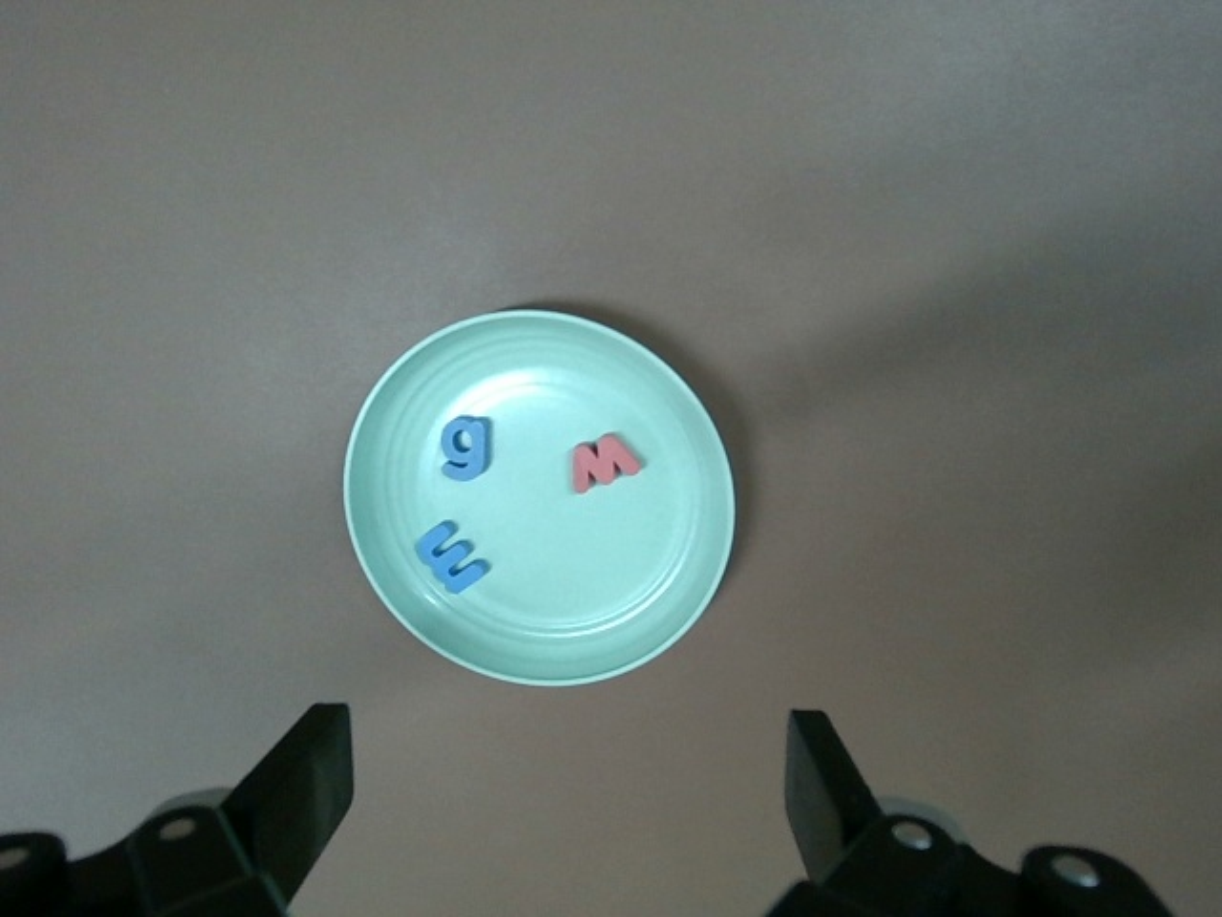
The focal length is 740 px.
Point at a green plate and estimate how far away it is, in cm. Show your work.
Location: (600, 574)
Edges: (400, 359), (678, 637)
Size in the image = sqrt((678 - 400)^2 + (637 - 359)^2) = 393 px
Actual size ≈ 19.9 cm
Depth = focal length * actual size / size in the image = 740 * 19.9 / 393 = 37.5 cm
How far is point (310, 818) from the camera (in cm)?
13.0
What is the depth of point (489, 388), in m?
0.381
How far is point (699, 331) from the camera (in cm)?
36.9
